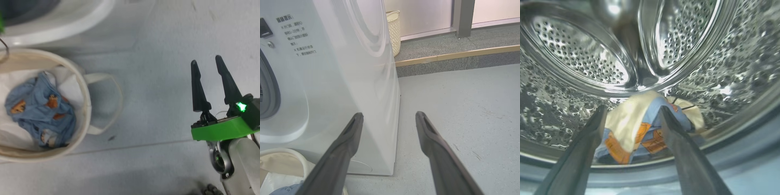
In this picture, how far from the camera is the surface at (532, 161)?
15.0cm

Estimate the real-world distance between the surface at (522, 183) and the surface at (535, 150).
4.1cm

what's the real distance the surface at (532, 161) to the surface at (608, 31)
31.4cm

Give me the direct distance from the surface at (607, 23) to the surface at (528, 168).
33.2cm

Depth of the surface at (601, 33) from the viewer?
33.0cm

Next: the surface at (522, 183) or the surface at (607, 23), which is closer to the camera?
the surface at (522, 183)

